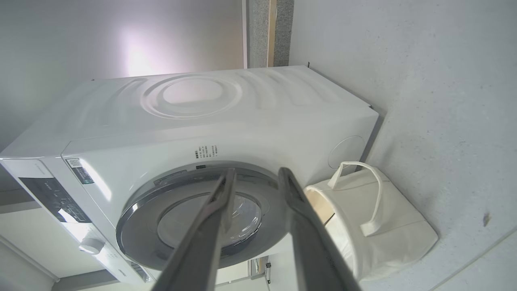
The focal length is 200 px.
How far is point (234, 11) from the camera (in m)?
1.128
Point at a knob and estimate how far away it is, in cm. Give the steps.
Position in the image: (90, 245)
Endpoints: (81, 242), (101, 249)
Apparent span = √((101 − 81)² + (249 − 242)²) = 21 px
Real span ≈ 5.5 cm
Distance from the camera = focal length × real span / apparent span = 200 × 5.5 / 21 = 52.4 cm
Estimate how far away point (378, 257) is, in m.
0.386
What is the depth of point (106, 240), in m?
0.552
